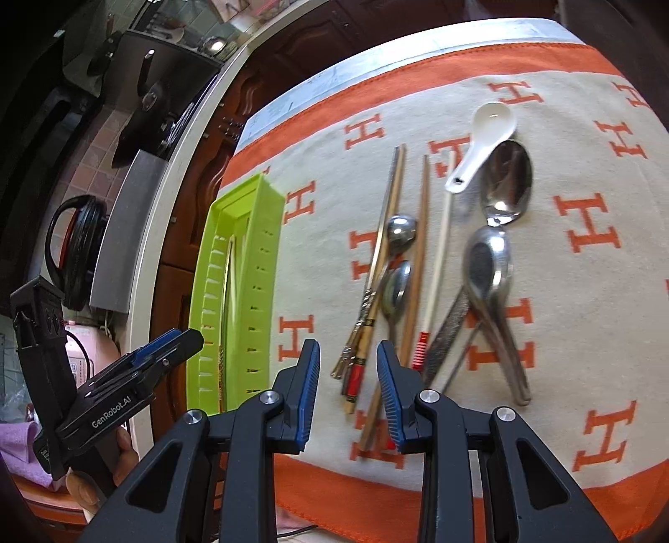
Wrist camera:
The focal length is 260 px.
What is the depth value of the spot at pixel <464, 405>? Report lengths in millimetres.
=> 146 millimetres
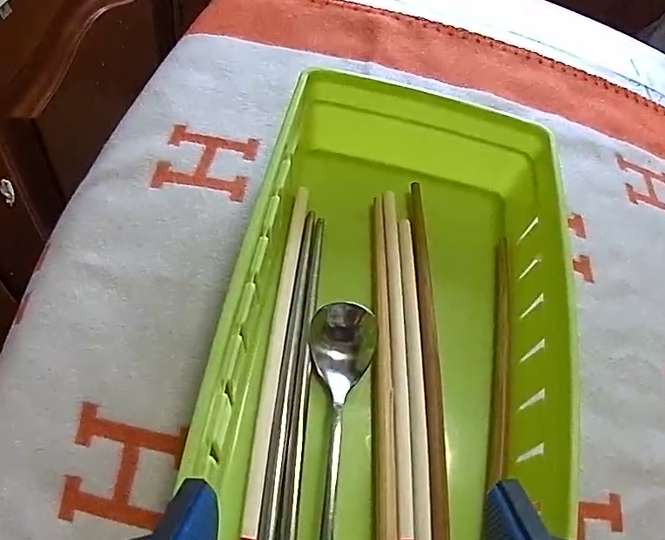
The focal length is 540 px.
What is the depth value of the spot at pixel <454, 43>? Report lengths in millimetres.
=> 351 millimetres
